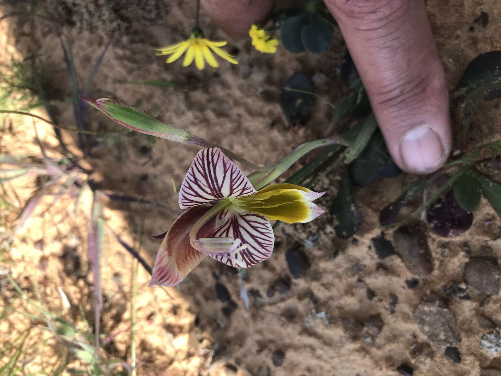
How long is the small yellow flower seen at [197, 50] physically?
1.1 in

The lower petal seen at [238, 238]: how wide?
0.6 in

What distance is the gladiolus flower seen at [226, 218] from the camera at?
4.9 in

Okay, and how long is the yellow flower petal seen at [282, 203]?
0.9 in

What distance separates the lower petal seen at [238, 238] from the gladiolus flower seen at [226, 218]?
0.5 in

